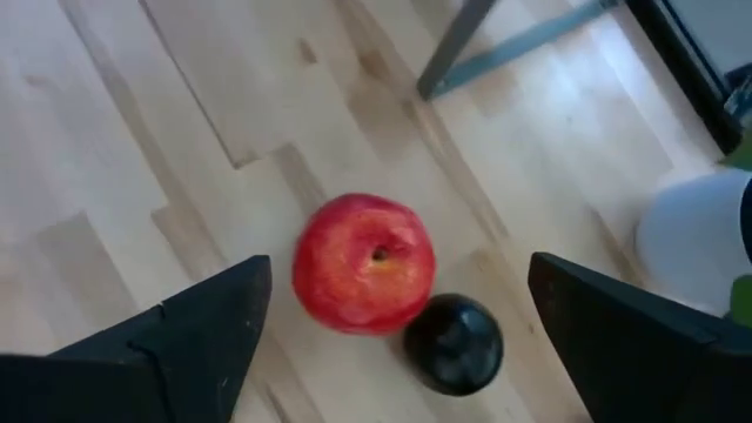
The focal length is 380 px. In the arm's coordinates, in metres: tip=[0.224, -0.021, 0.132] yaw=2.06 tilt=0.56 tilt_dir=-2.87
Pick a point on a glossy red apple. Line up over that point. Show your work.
Glossy red apple: at (363, 263)
Spot straight below the gripper: (374, 278)
Error right in the picture ~ -0.005 m
Error up in the picture ~ 0.007 m
Picture right, in the arm's axes = (cos(yaw), sin(yaw)) = (cos(2.06), sin(2.06)) = (-0.470, 0.883)
Picture up, in the arm's axes = (-sin(yaw), cos(yaw)) = (-0.883, -0.470)
Move = error right * picture right + error up * picture up = -0.005 * (-0.470, 0.883) + 0.007 * (-0.883, -0.470) = (-0.004, -0.008) m
New position = tip + move = (0.224, -0.021) + (-0.004, -0.008) = (0.220, -0.029) m
Length of the move = sqrt((-0.004)**2 + (-0.008)**2) = 0.009 m
Lined up before moving (within 0.02 m)? 0.009 < 0.02, so yes
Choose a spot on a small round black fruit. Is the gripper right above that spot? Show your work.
Small round black fruit: at (454, 344)
Spot straight below the gripper: (374, 278)
Error right in the picture ~ 0.049 m
Error up in the picture ~ -0.036 m
Picture right, in the arm's axes = (cos(yaw), sin(yaw)) = (cos(2.06), sin(2.06)) = (-0.470, 0.883)
Picture up, in the arm's axes = (-sin(yaw), cos(yaw)) = (-0.883, -0.470)
Move = error right * picture right + error up * picture up = 0.049 * (-0.470, 0.883) + (-0.036) * (-0.883, -0.470) = (0.009, 0.060) m
New position = tip + move = (0.224, -0.021) + (0.009, 0.060) = (0.233, 0.039) m
Length of the move = sqrt(0.009**2 + 0.060**2) = 0.061 m
Lined up (within 0.02 m)? 0.061 >= 0.02, so no
